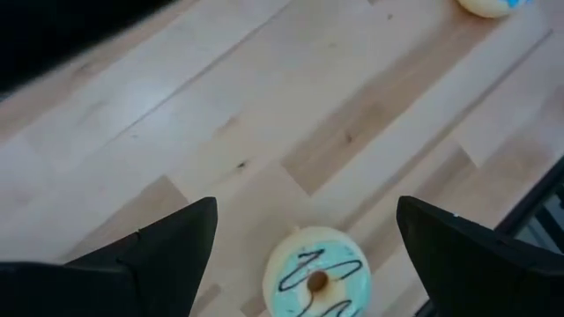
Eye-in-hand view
To reach the cream donut at (315, 282), how far do I go left or right, up or down, forward or back?
A: right 0.6 inches, then down 4.4 inches, then forward 3.3 inches
B: right 0.6 inches, then up 4.4 inches, then forward 3.3 inches
A
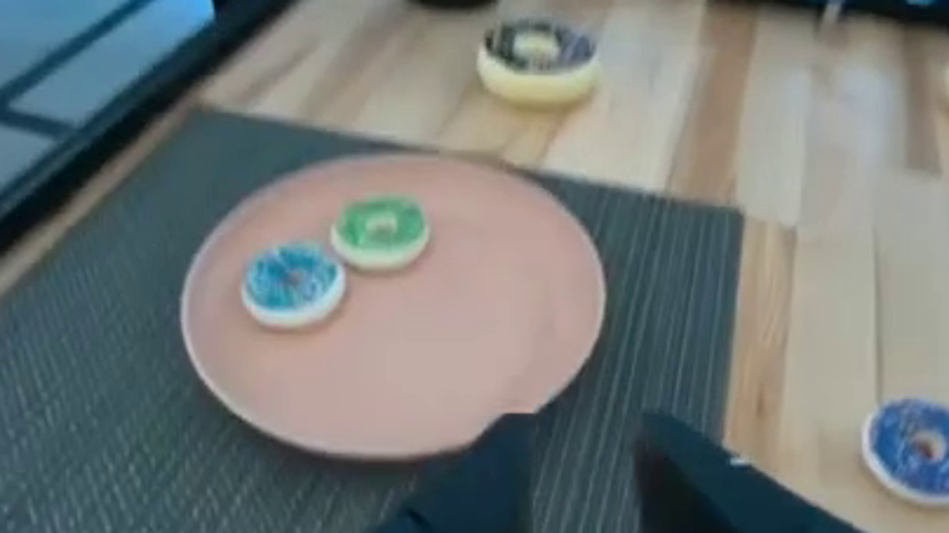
To reach the small blue-iced sprinkled donut at (924, 454), how far do I go left or right, up or down, forward or back?
A: left 6.4 inches, then up 4.3 inches, then forward 7.4 inches
B: right 6.4 inches, then up 4.3 inches, then forward 7.4 inches
C: left 6.4 inches, then down 4.3 inches, then forward 7.4 inches
D: right 6.4 inches, then down 4.3 inches, then forward 7.4 inches
D
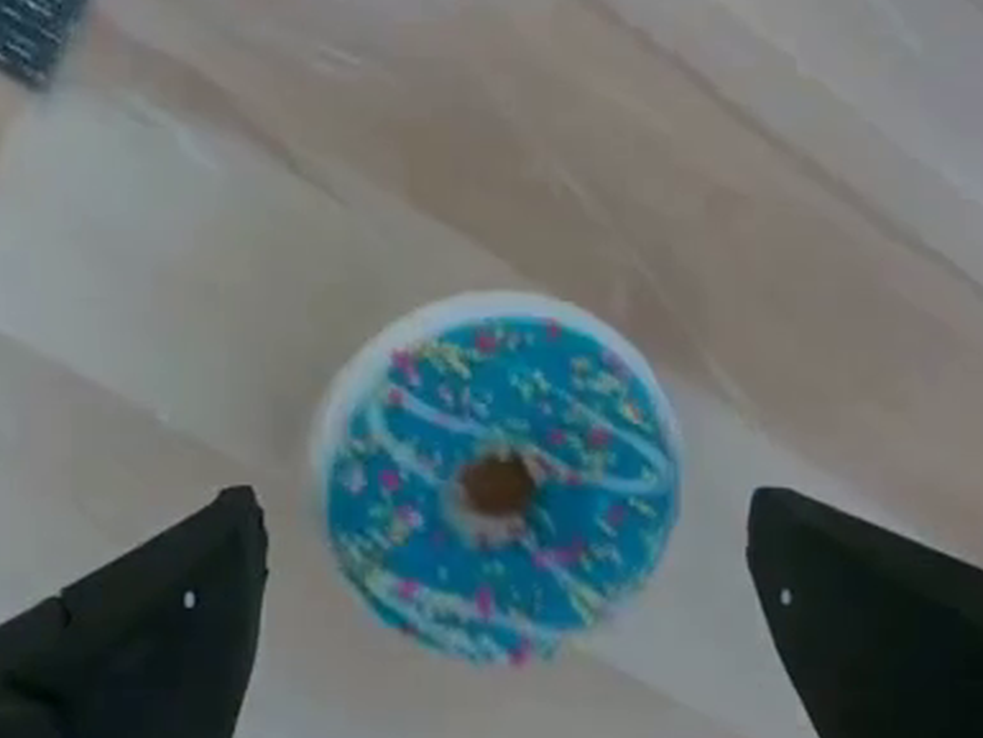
To reach the small teal donut at (483, 384), how far do I go left or right, up or down, forward or back?
A: left 0.2 inches, then down 0.8 inches, then back 0.2 inches
B: left 0.2 inches, then up 0.8 inches, then back 0.2 inches
B
